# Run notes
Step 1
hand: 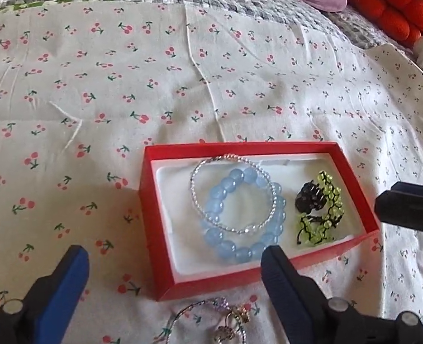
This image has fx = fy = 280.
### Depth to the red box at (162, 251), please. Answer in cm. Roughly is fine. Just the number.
15

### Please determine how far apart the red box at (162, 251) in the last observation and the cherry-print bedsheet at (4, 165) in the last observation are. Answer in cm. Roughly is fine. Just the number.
15

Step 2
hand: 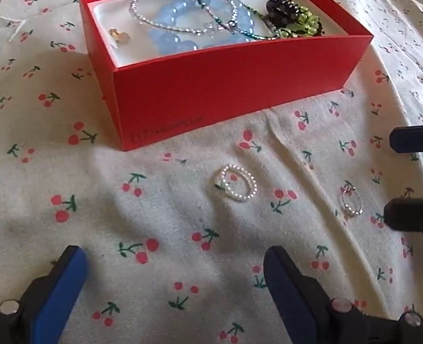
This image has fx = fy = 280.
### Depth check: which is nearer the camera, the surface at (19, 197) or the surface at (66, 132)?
surface at (19, 197)

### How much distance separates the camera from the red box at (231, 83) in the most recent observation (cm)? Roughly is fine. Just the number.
14

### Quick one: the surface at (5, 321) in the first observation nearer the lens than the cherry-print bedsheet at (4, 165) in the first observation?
yep

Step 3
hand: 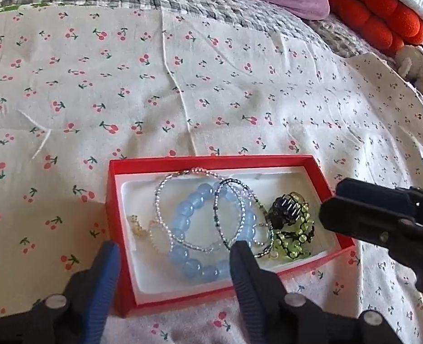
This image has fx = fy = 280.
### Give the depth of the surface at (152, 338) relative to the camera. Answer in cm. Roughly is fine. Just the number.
16

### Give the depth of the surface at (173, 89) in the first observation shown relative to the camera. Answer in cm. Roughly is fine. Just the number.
29

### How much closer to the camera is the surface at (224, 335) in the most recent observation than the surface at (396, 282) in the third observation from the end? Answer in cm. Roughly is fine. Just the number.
6

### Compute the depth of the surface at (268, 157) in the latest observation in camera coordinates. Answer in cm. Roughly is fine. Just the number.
22

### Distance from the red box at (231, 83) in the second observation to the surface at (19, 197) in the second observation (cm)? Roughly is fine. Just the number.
12

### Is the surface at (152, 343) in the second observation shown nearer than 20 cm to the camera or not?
yep

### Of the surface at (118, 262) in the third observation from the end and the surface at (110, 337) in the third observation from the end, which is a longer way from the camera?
surface at (118, 262) in the third observation from the end

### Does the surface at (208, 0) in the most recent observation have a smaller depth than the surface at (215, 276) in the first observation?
nope

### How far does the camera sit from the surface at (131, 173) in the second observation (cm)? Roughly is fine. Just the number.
13

